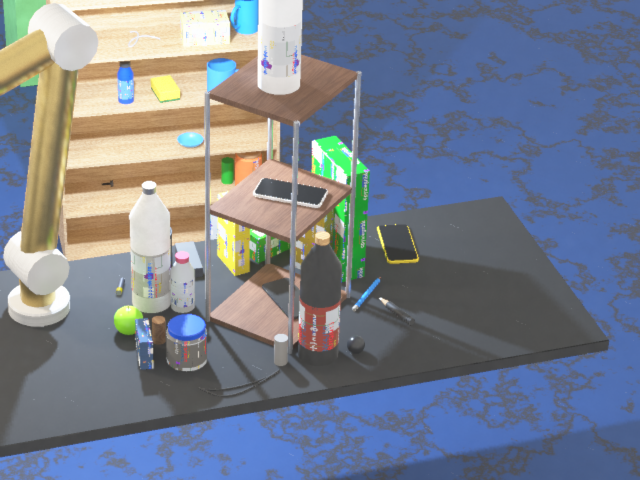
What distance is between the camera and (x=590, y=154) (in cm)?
608.0

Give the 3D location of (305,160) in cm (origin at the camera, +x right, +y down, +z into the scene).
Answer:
(-4.7, -25.5, 599.2)

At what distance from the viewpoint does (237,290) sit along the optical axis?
4.252 meters

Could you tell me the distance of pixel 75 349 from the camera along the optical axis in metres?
4.071

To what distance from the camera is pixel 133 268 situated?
4148 mm

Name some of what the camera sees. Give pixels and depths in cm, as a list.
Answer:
- bottle (320, 304): 395.8 cm

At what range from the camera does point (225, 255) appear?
4344mm

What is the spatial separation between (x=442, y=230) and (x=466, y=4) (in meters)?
2.608

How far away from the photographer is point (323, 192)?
159.99 inches

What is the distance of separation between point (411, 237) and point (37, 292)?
3.043ft

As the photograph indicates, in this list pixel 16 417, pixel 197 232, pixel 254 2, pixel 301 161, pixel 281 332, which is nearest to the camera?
pixel 16 417

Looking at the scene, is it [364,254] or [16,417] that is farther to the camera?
[364,254]

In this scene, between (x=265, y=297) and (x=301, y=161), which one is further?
(x=301, y=161)

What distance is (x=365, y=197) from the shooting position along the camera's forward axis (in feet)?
13.819

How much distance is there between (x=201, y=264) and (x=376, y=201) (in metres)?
1.565

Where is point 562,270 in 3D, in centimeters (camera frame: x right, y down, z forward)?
(71.6, 9.0, 551.7)

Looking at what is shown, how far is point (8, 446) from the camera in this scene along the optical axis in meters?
3.798

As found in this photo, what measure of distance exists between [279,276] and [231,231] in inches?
6.05
